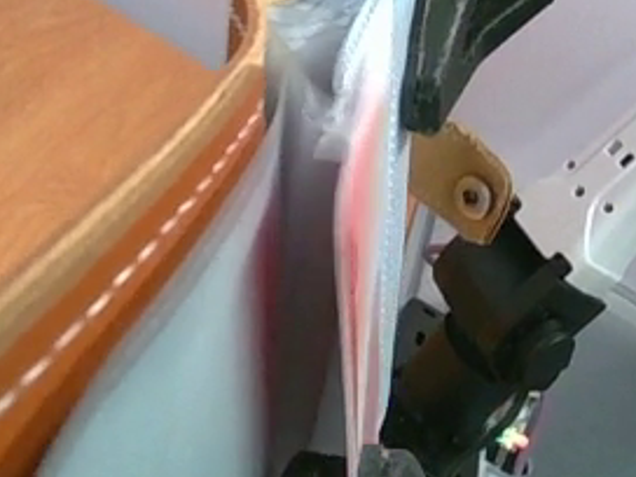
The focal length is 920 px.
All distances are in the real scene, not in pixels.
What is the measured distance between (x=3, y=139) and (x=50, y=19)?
0.577ft

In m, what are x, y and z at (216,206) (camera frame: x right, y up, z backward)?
(-0.010, 0.003, -0.087)

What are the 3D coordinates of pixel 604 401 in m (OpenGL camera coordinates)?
(0.221, -0.124, -0.707)

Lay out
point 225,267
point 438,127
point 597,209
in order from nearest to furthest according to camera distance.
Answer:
point 225,267 → point 438,127 → point 597,209

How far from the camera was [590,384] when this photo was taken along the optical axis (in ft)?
2.335

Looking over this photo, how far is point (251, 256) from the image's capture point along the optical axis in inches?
3.63

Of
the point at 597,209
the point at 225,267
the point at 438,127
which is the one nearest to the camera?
the point at 225,267

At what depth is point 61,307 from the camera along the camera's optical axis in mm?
68

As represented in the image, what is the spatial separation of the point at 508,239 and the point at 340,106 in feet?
1.385

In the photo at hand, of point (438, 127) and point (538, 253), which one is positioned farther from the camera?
point (538, 253)

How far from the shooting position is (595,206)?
48.2cm

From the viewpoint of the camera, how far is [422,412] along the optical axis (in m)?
0.560

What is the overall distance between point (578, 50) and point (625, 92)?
0.185 ft

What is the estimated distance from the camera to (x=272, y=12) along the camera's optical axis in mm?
100

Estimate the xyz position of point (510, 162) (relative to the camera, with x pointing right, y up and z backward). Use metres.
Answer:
(0.178, 0.070, -0.835)

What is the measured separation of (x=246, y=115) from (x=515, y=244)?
1.413ft

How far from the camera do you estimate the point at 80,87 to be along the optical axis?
0.675 metres

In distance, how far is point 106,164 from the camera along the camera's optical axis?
0.624 meters

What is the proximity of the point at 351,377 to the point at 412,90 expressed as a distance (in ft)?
0.185

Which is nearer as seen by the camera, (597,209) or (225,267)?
(225,267)

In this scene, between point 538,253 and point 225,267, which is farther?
point 538,253

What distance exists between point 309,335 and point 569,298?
16.17 inches

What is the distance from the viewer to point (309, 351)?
10.3 cm
